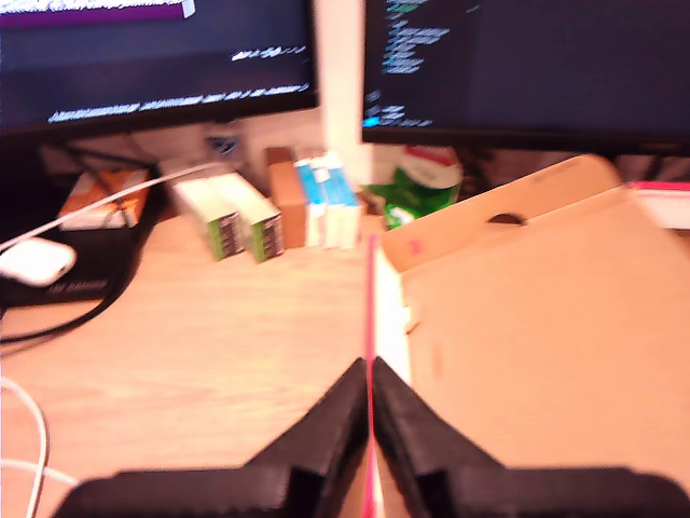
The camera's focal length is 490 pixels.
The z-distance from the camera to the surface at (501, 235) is 42 cm.
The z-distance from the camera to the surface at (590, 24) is 40 cm.
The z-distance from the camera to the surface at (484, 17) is 41 cm.
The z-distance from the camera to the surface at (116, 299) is 45 cm.
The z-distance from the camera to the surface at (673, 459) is 22 cm.
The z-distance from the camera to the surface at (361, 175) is 63 cm.
